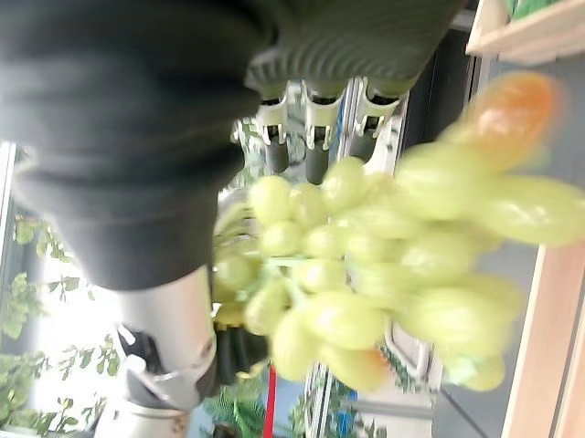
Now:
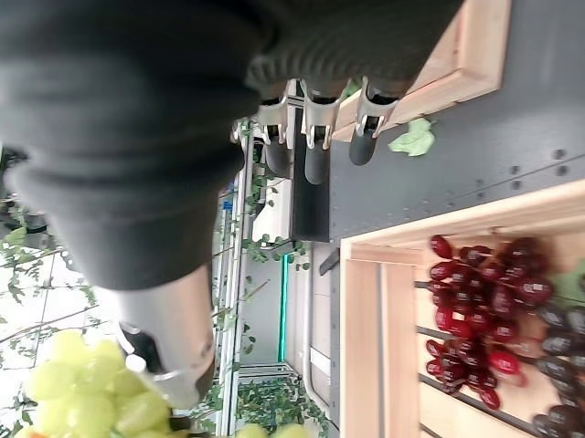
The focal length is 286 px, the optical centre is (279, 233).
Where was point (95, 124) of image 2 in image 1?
on the gripper
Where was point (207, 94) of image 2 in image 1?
on the gripper
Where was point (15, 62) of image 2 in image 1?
on the gripper
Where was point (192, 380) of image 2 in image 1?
on the gripper
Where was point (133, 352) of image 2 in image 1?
on the gripper
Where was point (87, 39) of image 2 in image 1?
on the gripper
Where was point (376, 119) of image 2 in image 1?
on the gripper
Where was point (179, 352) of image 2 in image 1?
on the gripper
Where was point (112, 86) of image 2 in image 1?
on the gripper
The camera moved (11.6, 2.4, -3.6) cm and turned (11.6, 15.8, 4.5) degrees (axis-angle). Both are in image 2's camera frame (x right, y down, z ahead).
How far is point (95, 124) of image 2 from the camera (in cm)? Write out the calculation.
Match in image 1: it moves with the camera, so can't triangulate
Depth ≈ 5.0 cm
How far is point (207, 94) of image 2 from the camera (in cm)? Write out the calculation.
Match in image 1: it moves with the camera, so can't triangulate
Depth ≈ 5.6 cm
